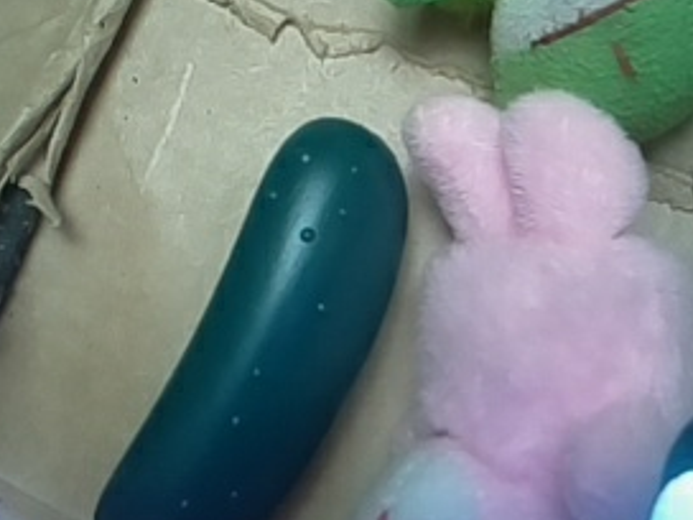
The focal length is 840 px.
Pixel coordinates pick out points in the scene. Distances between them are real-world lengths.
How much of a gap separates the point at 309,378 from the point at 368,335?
10mm

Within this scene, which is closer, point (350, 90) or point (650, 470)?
point (650, 470)

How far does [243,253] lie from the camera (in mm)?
117

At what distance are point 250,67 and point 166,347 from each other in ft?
0.161

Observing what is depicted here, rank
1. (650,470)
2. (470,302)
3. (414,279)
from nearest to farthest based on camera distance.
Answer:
(650,470), (470,302), (414,279)

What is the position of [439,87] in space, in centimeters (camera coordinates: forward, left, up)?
(13.8, -1.5, 2.8)

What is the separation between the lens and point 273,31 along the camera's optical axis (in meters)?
0.139

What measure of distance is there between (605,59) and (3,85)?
99 mm

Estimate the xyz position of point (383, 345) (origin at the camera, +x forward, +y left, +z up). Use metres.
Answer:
(0.133, -0.006, -0.013)

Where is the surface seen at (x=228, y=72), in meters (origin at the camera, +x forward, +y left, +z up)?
(0.140, 0.020, 0.032)

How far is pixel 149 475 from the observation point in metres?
0.116

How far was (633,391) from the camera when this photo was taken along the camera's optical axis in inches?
3.76

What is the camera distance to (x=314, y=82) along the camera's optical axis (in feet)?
0.457

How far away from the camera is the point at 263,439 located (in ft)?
0.380

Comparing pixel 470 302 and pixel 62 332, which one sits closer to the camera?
pixel 470 302

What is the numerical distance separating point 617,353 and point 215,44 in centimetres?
8.3

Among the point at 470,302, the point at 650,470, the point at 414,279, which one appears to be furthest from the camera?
the point at 414,279

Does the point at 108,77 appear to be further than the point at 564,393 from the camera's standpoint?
Yes

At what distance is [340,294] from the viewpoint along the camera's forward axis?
116 millimetres

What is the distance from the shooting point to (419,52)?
0.138 m

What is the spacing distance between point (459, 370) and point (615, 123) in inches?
1.45

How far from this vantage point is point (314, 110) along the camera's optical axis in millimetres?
139
